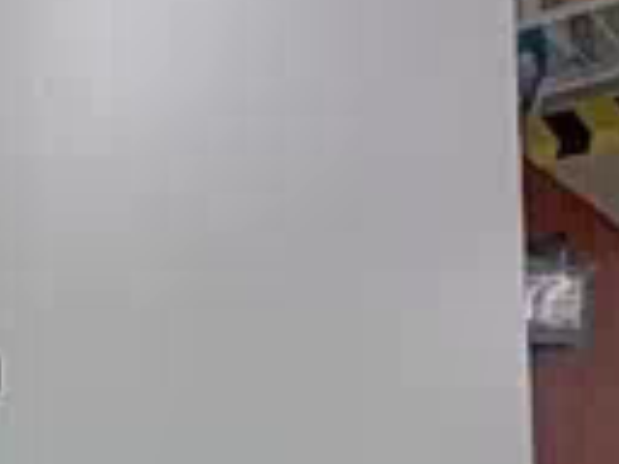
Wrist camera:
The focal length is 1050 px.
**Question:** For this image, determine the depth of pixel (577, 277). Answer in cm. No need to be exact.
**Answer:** 226 cm

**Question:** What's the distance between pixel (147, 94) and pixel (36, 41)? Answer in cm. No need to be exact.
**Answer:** 4 cm

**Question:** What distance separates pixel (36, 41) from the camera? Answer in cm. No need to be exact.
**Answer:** 31 cm

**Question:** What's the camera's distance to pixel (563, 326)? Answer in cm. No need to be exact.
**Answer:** 223 cm

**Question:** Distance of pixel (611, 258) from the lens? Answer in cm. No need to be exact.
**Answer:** 301 cm

